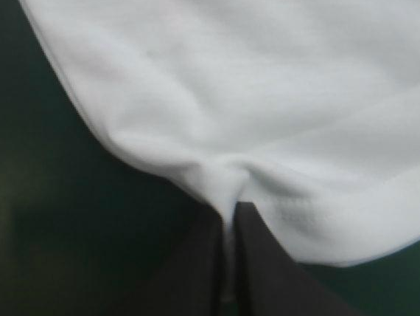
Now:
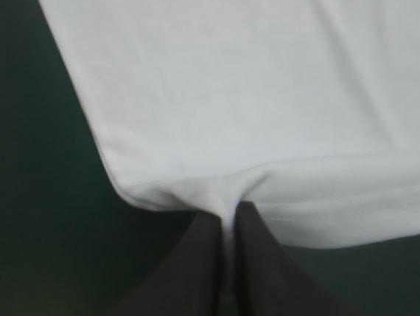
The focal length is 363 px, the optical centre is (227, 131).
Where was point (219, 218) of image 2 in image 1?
on the gripper
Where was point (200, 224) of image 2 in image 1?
on the gripper
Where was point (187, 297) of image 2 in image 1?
on the gripper
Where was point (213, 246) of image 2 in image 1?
on the gripper
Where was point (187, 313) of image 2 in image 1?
on the gripper
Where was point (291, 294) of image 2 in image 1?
on the gripper
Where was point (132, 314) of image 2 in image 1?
on the gripper
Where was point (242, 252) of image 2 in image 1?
on the gripper
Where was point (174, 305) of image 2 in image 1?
on the gripper
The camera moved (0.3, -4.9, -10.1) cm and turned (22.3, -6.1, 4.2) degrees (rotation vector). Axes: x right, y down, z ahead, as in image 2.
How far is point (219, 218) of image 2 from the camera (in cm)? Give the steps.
Same point in image 1: it moves with the camera, so can't triangulate
Depth by eye ~ 10.2 cm
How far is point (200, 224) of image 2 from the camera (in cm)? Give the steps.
Same point in image 1: it moves with the camera, so can't triangulate
Depth by eye ~ 9.9 cm
